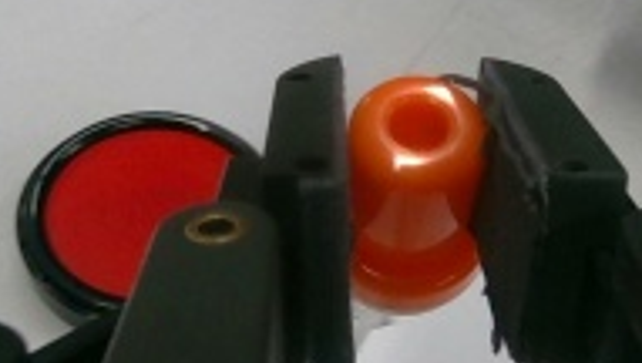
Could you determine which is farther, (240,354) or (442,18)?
(442,18)

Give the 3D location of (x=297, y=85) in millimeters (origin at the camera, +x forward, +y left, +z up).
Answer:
(95, 3, 12)

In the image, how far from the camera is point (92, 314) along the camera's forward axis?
17.5 centimetres

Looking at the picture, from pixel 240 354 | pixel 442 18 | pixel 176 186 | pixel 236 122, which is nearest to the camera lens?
pixel 240 354

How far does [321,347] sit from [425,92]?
0.04 m

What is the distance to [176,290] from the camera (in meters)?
0.06

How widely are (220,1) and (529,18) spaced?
4.88 inches

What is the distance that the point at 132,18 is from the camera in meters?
0.26

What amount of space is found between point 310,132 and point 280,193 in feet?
0.03

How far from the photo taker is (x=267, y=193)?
0.08 metres

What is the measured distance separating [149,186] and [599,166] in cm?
14.4

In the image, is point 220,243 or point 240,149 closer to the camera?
point 220,243

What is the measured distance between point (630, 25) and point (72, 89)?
223 millimetres

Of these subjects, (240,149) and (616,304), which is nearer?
(616,304)

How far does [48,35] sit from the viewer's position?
24.5 cm

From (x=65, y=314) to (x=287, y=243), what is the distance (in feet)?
0.41

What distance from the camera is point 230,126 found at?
9.18 inches

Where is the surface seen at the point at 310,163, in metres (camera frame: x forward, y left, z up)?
(0.078, 0.001, 0.002)

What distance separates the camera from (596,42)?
291 millimetres

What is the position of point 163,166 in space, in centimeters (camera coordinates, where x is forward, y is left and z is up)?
(20.4, 4.3, 0.4)

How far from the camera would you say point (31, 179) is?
19.4 centimetres

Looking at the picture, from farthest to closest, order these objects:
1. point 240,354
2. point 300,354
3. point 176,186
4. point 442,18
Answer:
point 442,18 > point 176,186 > point 300,354 > point 240,354

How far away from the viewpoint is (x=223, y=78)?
24.6cm
